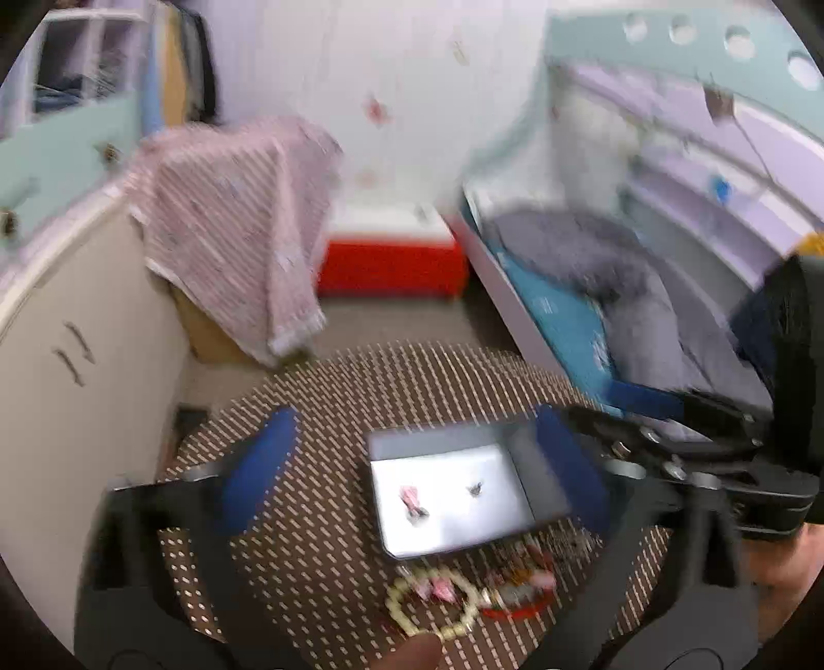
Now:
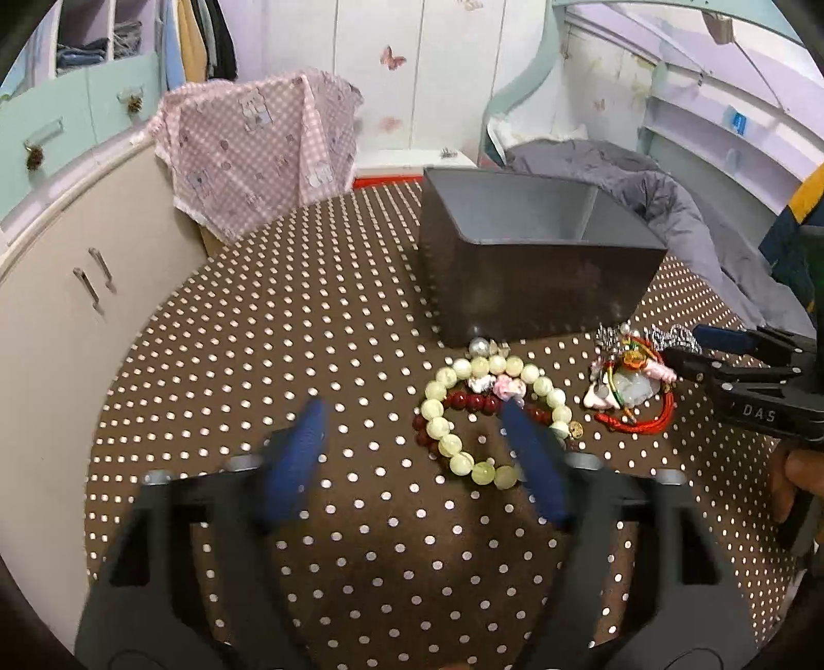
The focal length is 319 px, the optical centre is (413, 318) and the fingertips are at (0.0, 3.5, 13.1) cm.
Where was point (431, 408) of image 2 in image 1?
[393, 606]
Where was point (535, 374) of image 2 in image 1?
[459, 578]
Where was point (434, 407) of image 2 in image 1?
[395, 605]
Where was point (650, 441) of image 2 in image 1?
[523, 624]
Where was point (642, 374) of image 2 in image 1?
[527, 584]
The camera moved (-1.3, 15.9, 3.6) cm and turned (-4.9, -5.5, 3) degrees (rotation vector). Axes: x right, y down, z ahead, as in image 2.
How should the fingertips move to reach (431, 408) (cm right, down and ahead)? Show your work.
In image 1: (393, 606)
Lens distortion: too large to triangulate
Depth ≈ 13.8 cm
Right of the camera = (x - centre x) × depth / focal length = (431 - 413) × 13.8 / 319 = 0.8 cm
Down from the camera = (y - centre y) × depth / focal length = (408 - 318) × 13.8 / 319 = 3.9 cm
From the fingertips = (right, down, depth) - fingertips = (0.8, 3.9, 13.8) - (0.0, 3.5, 13.1) = (0.8, 0.4, 0.7) cm
Would the fingertips close on that exact spot? maybe
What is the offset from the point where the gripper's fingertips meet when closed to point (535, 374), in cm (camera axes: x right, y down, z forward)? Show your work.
In image 1: (459, 578)
Lens distortion: too large to triangulate
Depth ≈ 14.9 cm
Right of the camera ≈ 6.1 cm
Down from the camera ≈ 2.8 cm
From the fingertips = (right, down, depth) - fingertips = (6.1, 2.8, 14.9) - (0.0, 3.5, 13.1) = (6.1, -0.7, 1.8) cm
Would the fingertips close on that exact spot? no
